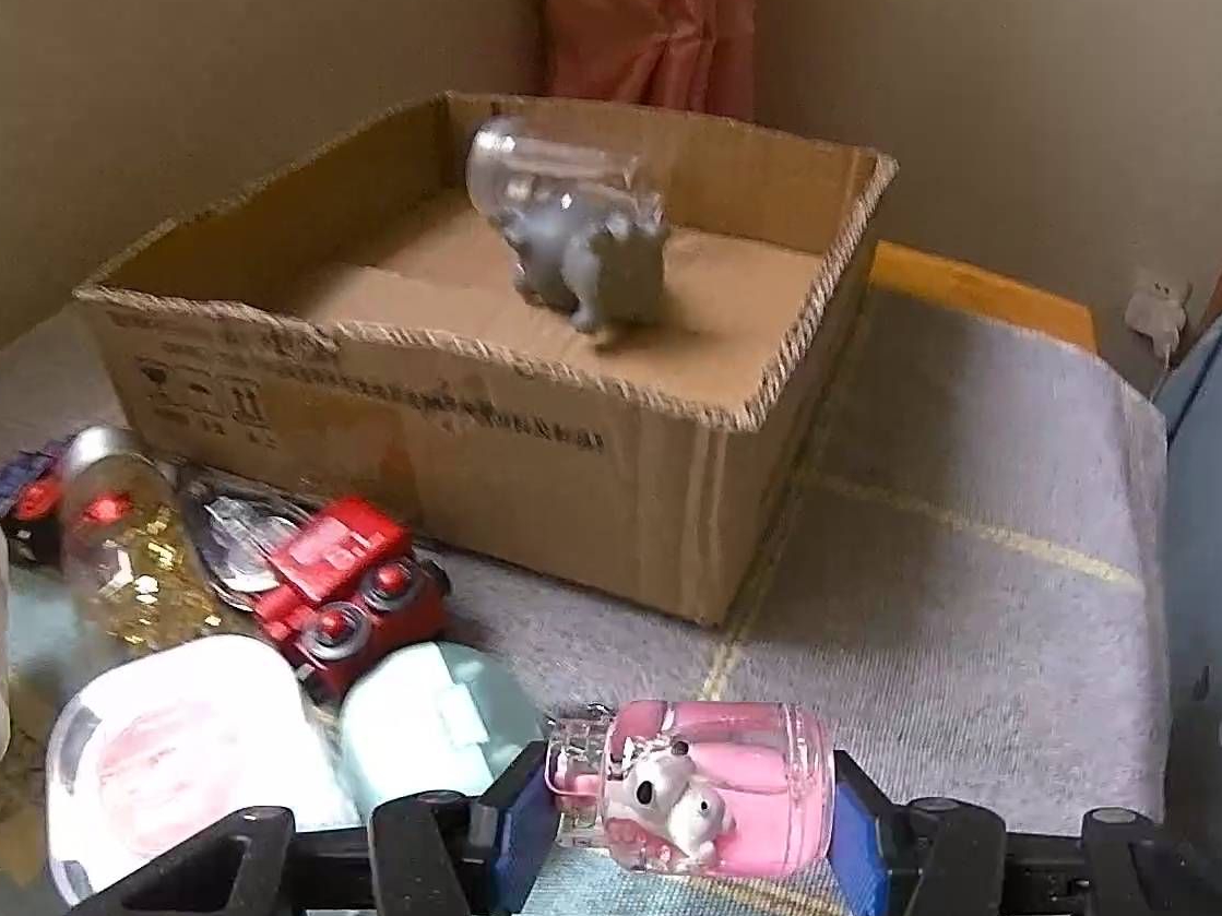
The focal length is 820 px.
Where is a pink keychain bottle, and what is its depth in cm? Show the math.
Pixel: (696, 785)
Edge pixels: (550, 787), (833, 791)
Size in pixels = sqrt((833 - 550)^2 + (791 - 787)^2) = 283 px
Physical size ≈ 4.2 cm
Distance = focal length * physical size / size in pixels = 820 * 4.2 / 283 = 12.2 cm
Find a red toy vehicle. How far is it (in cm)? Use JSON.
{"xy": [350, 598], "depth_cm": 20.9}
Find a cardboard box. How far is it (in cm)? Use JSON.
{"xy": [332, 332], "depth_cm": 19.6}
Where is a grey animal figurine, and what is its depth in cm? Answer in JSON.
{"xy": [586, 253], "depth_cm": 27.8}
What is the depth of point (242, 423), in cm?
23.6
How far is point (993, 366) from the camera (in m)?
0.353
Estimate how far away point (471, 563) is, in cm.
25.0
